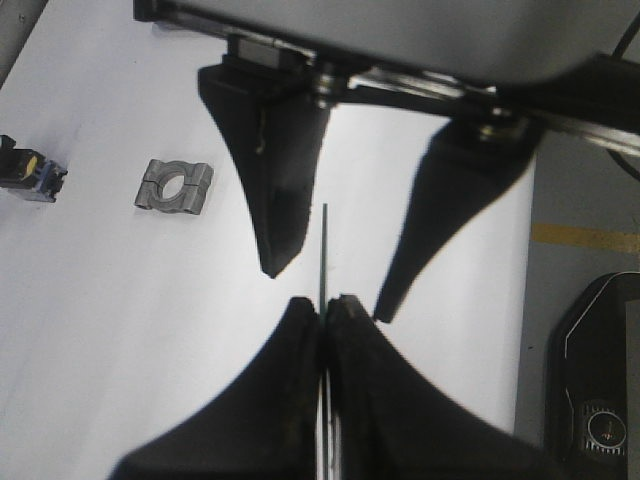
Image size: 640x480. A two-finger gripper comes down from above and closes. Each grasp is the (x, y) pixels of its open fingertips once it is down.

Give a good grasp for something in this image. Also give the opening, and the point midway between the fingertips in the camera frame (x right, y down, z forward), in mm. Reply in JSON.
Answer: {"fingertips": [[163, 228], [189, 153]], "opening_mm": 62, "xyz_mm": [-107, -21, 365]}

